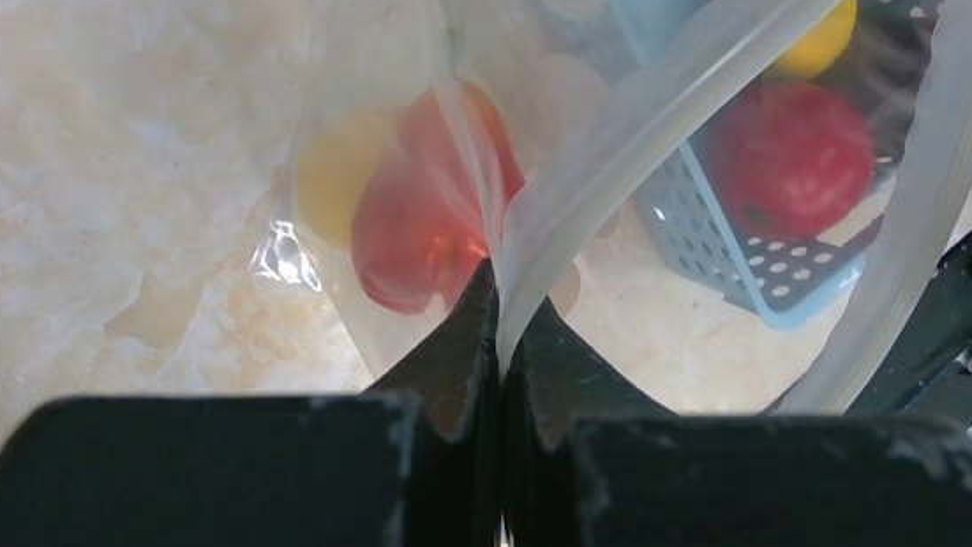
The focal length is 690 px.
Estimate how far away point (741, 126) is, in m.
0.335
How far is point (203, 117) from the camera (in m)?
0.297
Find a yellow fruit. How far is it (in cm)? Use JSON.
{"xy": [337, 163], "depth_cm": 31.2}
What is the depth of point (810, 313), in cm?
31.3
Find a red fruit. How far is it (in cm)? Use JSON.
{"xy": [791, 154], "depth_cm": 33.1}
